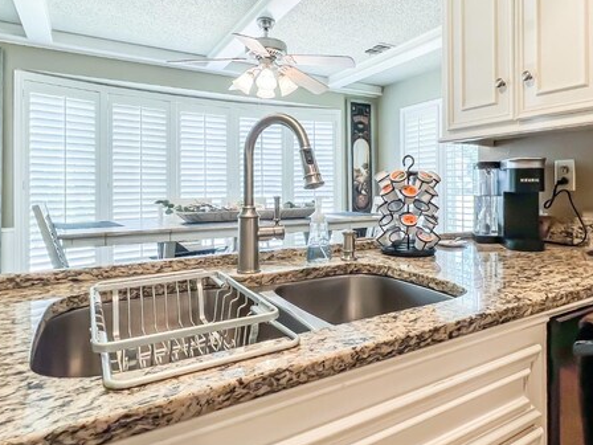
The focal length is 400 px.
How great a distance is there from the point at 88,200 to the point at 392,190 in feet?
10.6

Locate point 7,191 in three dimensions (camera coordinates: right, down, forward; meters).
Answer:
(-2.40, -0.27, 3.49)

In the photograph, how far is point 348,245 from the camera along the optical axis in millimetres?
1359

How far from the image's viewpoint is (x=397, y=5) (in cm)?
282

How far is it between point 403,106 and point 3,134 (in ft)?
13.3

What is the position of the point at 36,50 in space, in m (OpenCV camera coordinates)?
(-2.24, -1.49, 3.51)

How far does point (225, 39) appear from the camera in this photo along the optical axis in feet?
11.5

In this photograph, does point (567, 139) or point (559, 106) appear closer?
point (559, 106)

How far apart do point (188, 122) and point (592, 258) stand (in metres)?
3.89

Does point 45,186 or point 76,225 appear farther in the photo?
point 45,186

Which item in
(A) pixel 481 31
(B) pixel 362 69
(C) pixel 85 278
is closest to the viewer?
(C) pixel 85 278

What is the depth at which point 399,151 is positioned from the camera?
193 inches

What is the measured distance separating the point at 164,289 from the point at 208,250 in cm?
223

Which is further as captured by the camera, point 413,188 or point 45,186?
point 45,186

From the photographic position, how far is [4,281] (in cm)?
105

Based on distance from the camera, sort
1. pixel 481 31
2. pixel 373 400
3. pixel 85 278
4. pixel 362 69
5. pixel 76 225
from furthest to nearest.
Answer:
pixel 362 69, pixel 76 225, pixel 481 31, pixel 85 278, pixel 373 400

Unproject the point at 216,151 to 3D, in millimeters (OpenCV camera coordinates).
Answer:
(-872, -792, 4443)

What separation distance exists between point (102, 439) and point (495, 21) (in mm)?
1522

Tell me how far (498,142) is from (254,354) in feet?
5.19

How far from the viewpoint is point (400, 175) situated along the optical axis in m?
1.48

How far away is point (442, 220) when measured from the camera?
14.3 feet

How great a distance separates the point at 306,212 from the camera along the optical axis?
3.49 m

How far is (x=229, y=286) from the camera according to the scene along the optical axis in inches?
41.0
